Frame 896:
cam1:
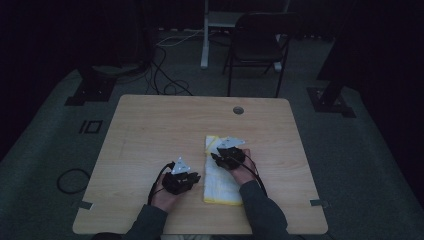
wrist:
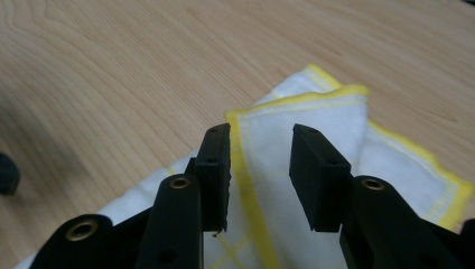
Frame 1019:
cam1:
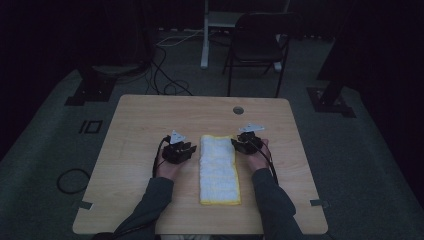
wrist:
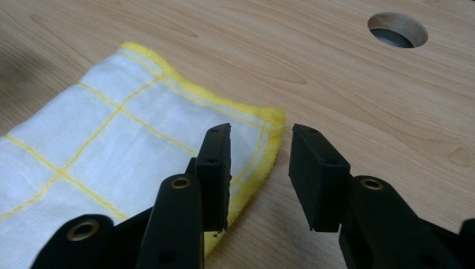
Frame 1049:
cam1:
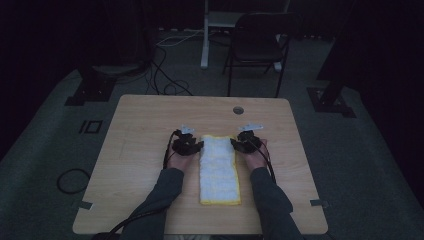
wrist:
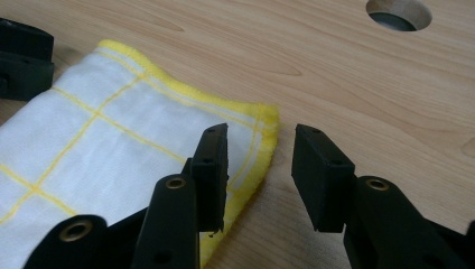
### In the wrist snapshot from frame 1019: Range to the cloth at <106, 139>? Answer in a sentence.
The cloth at <106, 139> sits about 13.7 cm away.

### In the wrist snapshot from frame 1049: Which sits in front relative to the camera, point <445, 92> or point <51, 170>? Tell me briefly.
Point <51, 170>.

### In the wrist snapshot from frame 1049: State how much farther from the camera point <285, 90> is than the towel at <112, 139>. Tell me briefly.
About 3.2 cm.

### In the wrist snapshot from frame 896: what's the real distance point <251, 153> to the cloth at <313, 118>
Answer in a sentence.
The distance is about 4.5 cm.

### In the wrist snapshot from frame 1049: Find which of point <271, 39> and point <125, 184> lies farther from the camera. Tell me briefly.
Looks like point <271, 39>.

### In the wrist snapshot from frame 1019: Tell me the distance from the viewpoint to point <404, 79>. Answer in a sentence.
Its depth is about 18.0 cm.

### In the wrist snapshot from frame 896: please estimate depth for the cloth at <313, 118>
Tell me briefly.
Roughly 14.0 cm from the viewpoint.

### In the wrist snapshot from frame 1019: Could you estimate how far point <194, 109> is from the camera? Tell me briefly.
Approximately 15.3 cm.

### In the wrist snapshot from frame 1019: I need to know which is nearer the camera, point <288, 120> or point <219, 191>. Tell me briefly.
Closer: point <219, 191>

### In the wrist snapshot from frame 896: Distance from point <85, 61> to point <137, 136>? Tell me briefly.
~8.8 cm

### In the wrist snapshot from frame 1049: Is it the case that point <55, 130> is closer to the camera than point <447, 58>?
Yes

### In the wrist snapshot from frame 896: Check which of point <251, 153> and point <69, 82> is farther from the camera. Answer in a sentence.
Point <69, 82> is more distant.

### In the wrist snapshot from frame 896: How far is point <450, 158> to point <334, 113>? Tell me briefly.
Approximately 9.2 cm.

